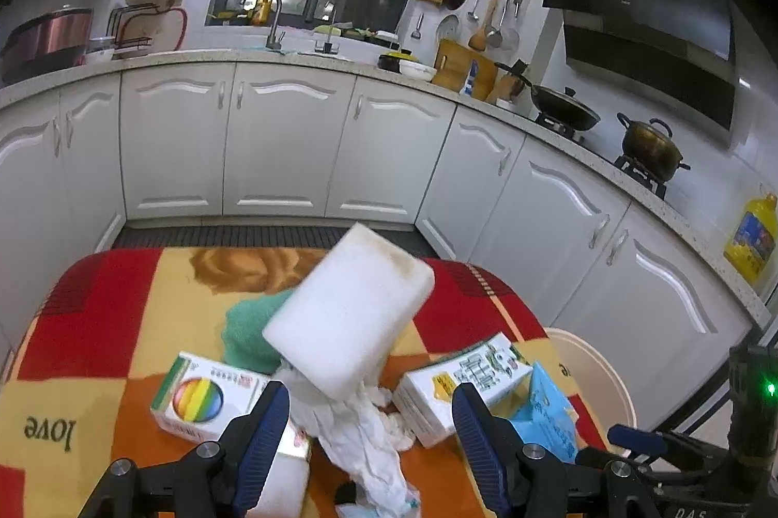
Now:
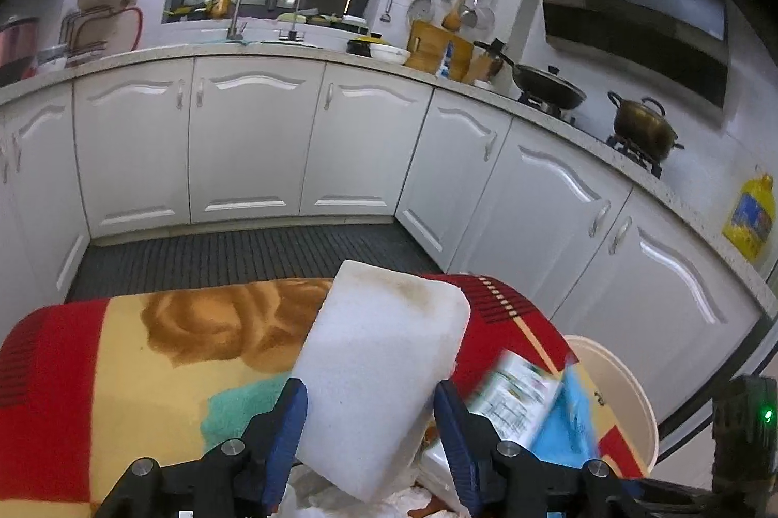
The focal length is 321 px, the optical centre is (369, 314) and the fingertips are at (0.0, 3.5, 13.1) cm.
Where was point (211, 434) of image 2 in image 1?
[228, 341]
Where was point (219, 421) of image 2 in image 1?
[235, 330]
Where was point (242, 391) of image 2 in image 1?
[255, 304]
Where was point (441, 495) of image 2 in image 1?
[403, 410]
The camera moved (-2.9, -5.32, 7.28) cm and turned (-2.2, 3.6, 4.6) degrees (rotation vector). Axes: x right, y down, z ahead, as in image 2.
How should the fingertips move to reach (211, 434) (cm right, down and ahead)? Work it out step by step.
Same point in image 1: (228, 341)
Lens distortion: too large to triangulate
Depth by eye ~ 15.2 cm
Right of the camera ~ -8.7 cm
Down from the camera ~ 6.6 cm
From the fingertips = (right, down, depth) - fingertips = (-8.7, 6.6, 15.2) - (0.0, 3.5, 13.1) = (-8.7, 3.1, 2.1) cm
If I closed now, would that point be between the fingertips? no
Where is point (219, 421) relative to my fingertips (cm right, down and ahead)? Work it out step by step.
Same point in image 1: (235, 330)
Lens distortion: too large to triangulate
Depth by eye ~ 15.4 cm
Right of the camera ~ -8.2 cm
Down from the camera ~ 5.8 cm
From the fingertips = (right, down, depth) - fingertips = (-8.2, 5.8, 15.4) - (0.0, 3.5, 13.1) = (-8.2, 2.3, 2.3) cm
If I closed now, would that point be between the fingertips? no
